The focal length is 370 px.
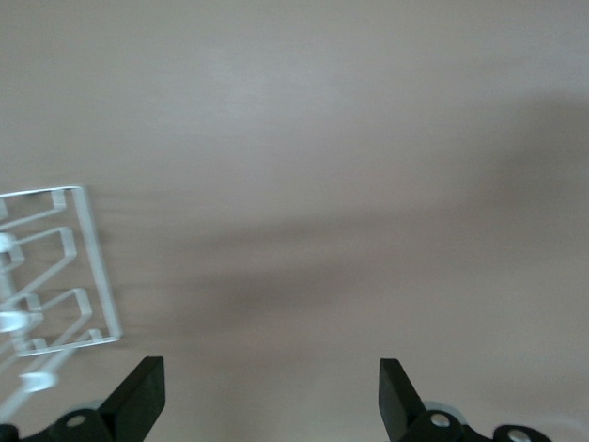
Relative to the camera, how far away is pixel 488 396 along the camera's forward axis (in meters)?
0.602

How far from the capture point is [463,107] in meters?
0.510

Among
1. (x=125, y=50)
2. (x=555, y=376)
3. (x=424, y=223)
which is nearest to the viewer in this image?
(x=125, y=50)

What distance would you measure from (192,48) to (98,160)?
0.628ft

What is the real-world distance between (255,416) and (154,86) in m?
0.509

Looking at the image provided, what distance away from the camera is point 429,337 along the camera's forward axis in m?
0.574

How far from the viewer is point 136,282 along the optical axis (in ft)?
1.697

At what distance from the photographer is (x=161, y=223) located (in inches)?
19.88

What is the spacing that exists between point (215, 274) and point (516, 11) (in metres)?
0.550

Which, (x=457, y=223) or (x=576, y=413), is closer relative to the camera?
(x=457, y=223)

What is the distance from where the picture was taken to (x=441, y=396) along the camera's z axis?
23.44 inches

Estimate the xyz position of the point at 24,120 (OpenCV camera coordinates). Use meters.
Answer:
(-0.345, -0.128, 0.466)

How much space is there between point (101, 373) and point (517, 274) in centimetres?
65.5

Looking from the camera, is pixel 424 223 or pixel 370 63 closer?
pixel 370 63

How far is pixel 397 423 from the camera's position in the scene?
12.2 cm

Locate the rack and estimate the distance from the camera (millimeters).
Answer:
(92, 269), 507 millimeters

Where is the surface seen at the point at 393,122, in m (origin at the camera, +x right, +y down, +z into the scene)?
(0.137, -0.137, 0.506)

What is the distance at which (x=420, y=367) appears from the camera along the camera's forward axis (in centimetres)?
58.2
